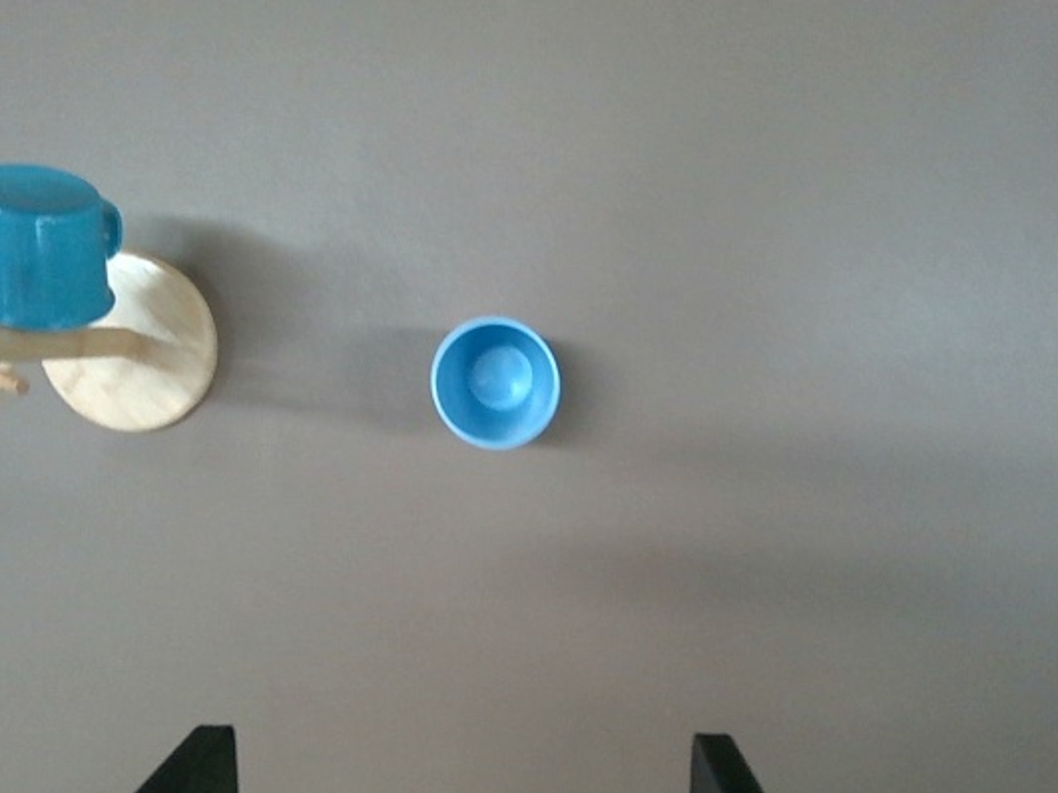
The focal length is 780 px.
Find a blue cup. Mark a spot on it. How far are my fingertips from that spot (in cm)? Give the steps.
Where the fingertips would meet: at (465, 776), depth: about 16.4 cm
Blue cup: at (44, 236), depth: about 40.8 cm
Forward = object depth - fingertip depth = 40.8 - 16.4 = 24.4 cm
Right of the fingertips: about -24.0 cm
Down from the fingertips: about -19.5 cm
Distance = sqrt(forward^2 + right^2 + down^2) = sqrt(24.4^2 + (-24.0)^2 + (-19.5)^2) = 39.4 cm
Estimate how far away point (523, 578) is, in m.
0.605
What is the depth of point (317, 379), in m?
0.578
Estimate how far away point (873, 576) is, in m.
0.601
